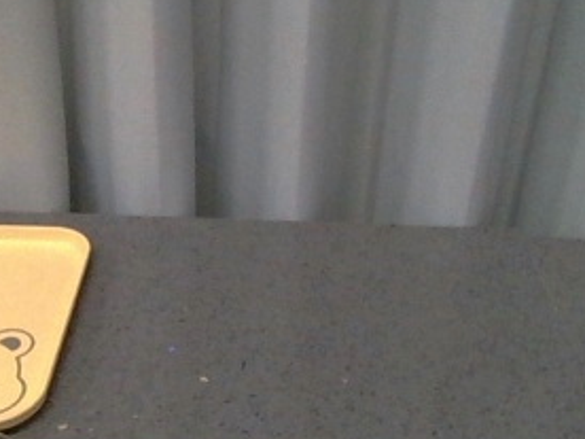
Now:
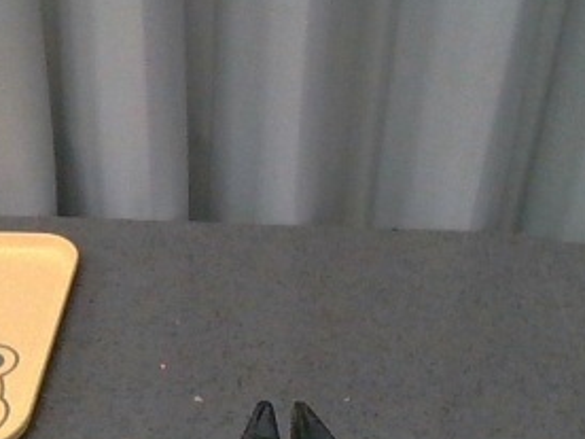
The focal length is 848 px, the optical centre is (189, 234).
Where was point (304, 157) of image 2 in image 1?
[306, 156]
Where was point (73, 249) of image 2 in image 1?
[85, 242]
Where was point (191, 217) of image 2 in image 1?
[198, 213]
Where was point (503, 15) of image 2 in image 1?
[494, 20]
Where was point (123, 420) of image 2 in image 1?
[134, 398]
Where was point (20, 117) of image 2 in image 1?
[35, 117]
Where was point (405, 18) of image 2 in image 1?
[402, 22]
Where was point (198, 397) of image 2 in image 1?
[204, 377]
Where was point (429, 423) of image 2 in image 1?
[422, 401]
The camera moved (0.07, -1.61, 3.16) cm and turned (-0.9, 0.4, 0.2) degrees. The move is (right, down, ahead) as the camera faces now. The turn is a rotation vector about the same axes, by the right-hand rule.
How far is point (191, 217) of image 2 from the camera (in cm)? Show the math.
In image 1: (198, 213)
Lens distortion: small
Without the rotation = (198, 213) rotated by (0.9, -0.4, -0.2) degrees = (192, 200)
Disparity in y = 200 - 217 = -17 px
Pixels from centre = 200 - 234 = -34 px
Depth = (focal length · move down - pixels from centre · move ahead) / disparity = (848 · (-1.61) - (-34) · 3.16) / (-17) = (-1365.28 - (-107.44)) / (-17) = -1257.84 / (-17) = 74.0 cm
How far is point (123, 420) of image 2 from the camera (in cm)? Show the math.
In image 1: (134, 398)
Lens distortion: small
Without the rotation = (134, 398) rotated by (0.9, -0.4, -0.2) degrees = (129, 384)
Disparity in y = 384 - 420 = -36 px
Pixels from centre = 384 - 234 = 150 px
Depth = (focal length · move down - pixels from centre · move ahead) / disparity = (848 · (-1.61) - 150 · 3.16) / (-36) = (-1365.28 - 474) / (-36) = -1839.28 / (-36) = 51.1 cm
